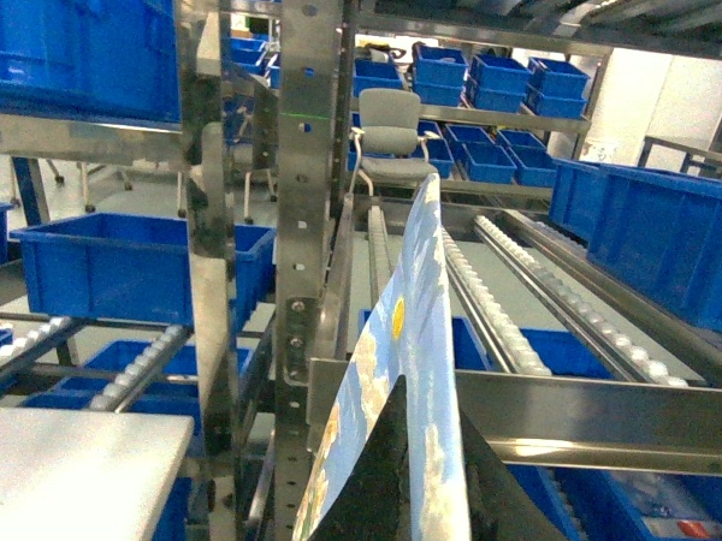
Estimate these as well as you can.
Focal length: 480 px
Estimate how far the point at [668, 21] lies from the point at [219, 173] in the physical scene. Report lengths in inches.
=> 42.9 inches
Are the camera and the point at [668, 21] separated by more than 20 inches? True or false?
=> True
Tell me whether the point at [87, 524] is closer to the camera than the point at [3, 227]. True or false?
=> True
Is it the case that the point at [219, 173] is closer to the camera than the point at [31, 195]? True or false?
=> True
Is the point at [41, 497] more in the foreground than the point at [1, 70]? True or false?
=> False
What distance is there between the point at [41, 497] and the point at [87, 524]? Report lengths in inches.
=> 2.5 inches
